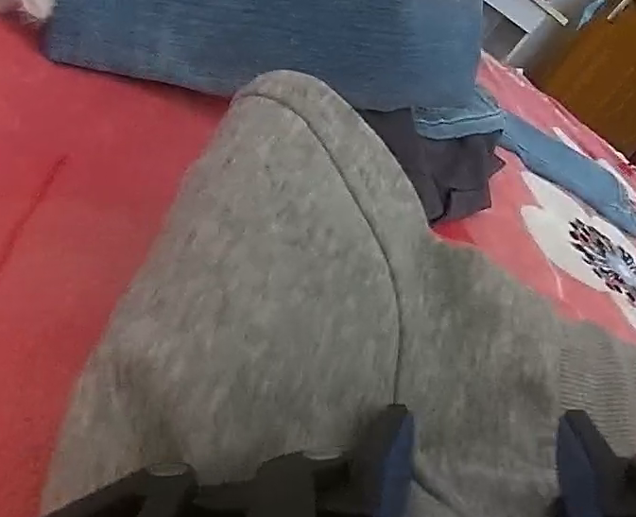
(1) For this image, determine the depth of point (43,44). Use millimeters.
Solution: ~272 millimeters
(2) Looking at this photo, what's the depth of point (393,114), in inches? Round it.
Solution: ~15 inches
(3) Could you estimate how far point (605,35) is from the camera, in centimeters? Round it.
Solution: ~224 centimeters
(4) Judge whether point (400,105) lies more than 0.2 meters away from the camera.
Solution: Yes
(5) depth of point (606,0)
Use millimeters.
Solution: ~2205 millimeters
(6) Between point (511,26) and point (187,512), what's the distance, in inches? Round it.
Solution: ~95 inches
